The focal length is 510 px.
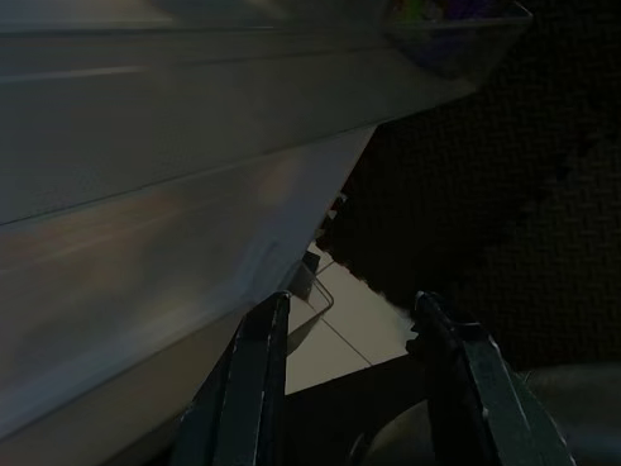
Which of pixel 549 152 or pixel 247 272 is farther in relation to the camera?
pixel 549 152

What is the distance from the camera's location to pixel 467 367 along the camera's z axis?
85 mm

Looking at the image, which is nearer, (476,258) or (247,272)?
(247,272)

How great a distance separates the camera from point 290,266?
0.579 m

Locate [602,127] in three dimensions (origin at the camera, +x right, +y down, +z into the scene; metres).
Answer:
(0.453, -0.164, 0.782)

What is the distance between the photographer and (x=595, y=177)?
0.801m

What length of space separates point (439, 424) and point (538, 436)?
0.071 ft

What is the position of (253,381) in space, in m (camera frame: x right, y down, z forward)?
(-0.009, 0.024, 0.081)

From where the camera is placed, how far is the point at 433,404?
9.6 cm

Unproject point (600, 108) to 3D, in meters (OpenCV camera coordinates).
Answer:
(0.447, -0.192, 0.779)

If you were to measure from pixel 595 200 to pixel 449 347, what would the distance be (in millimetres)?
837

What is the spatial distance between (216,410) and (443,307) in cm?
5.2

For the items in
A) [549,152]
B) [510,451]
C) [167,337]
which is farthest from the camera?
[549,152]

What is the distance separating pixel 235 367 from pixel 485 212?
2.850ft

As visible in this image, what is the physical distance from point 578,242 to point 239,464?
0.884m

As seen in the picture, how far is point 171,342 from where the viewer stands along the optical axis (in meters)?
0.558

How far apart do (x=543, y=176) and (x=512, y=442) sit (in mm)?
851

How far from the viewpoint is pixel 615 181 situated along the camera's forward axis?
0.788m

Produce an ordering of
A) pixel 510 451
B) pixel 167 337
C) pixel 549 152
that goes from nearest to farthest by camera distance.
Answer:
pixel 510 451, pixel 167 337, pixel 549 152

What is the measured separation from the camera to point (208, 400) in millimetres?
81

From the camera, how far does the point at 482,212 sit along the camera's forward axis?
89.3 centimetres

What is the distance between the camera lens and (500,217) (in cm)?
88.0

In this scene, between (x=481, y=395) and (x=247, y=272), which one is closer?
(x=481, y=395)
